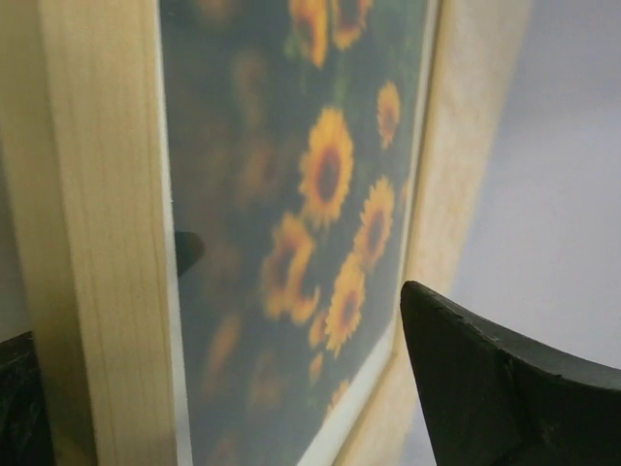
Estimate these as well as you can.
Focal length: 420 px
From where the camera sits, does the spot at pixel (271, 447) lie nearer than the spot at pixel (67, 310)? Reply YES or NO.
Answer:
NO
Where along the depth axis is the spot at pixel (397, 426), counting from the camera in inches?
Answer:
about 20 in
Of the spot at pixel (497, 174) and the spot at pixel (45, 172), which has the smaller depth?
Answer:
the spot at pixel (45, 172)
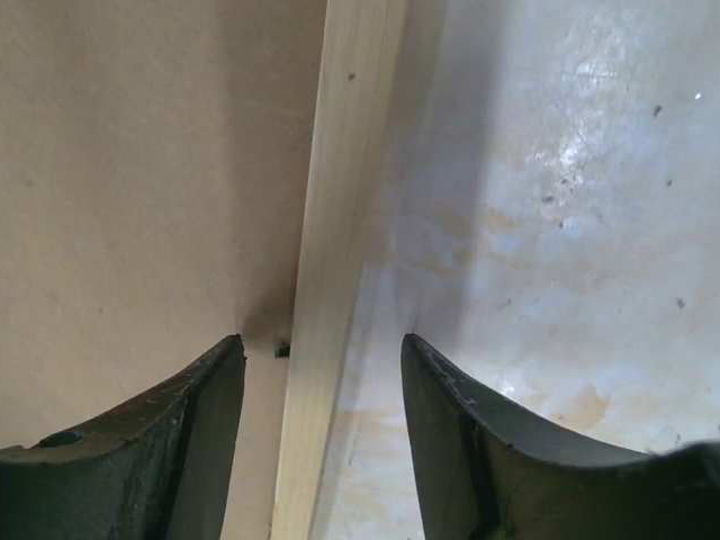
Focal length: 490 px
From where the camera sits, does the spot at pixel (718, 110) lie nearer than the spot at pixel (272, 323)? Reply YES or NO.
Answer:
YES
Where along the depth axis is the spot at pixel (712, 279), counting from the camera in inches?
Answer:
about 5 in
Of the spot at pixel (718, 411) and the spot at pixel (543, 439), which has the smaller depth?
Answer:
the spot at pixel (543, 439)
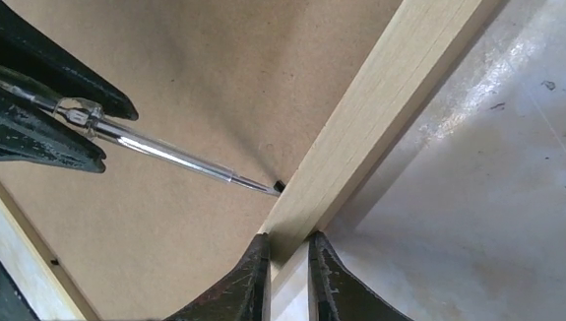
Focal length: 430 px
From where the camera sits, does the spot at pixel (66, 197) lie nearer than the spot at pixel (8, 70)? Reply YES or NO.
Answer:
NO
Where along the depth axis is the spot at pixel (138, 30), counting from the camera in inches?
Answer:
about 7 in
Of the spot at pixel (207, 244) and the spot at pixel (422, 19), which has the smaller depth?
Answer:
the spot at pixel (422, 19)
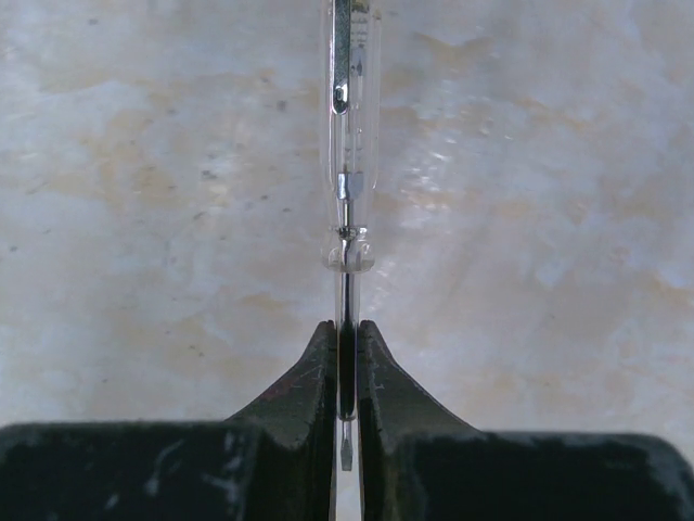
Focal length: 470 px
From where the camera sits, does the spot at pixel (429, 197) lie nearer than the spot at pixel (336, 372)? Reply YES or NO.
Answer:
NO
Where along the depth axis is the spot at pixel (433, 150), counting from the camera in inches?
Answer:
about 7 in
